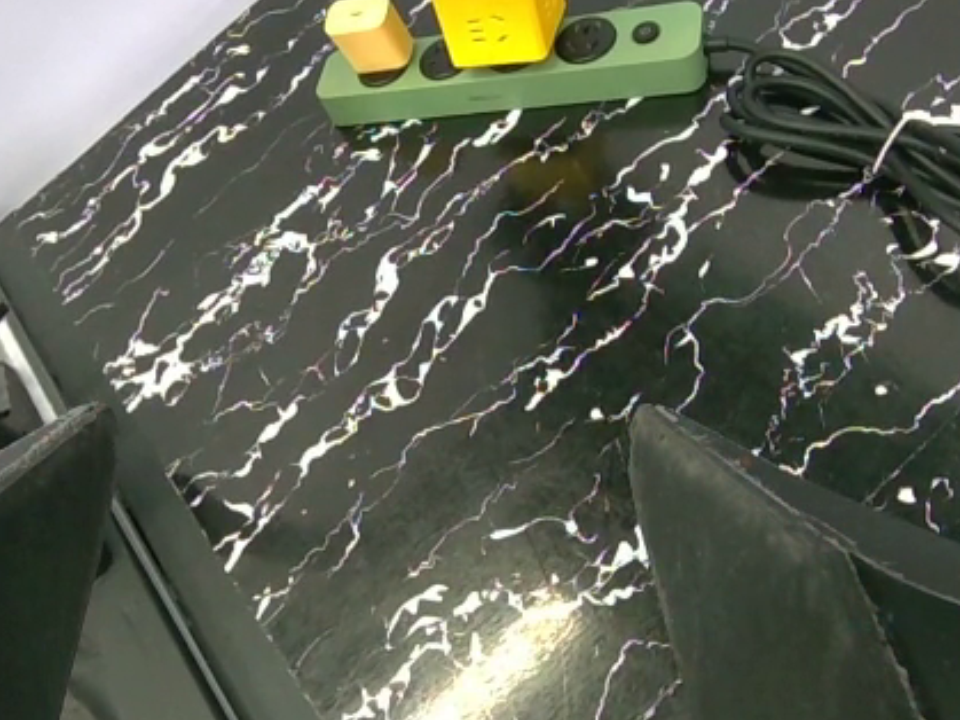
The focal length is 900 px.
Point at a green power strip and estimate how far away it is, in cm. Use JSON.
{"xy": [654, 60], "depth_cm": 50.7}
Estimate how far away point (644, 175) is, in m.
0.505
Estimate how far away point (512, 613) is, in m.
0.410
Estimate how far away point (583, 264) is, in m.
0.490
